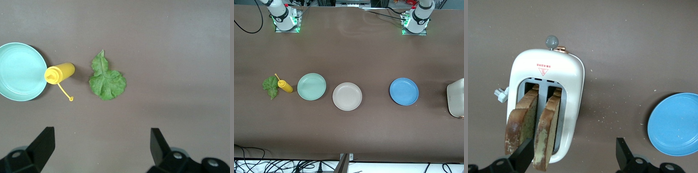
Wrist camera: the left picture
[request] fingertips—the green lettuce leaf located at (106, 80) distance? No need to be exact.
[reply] Approx. 40 cm
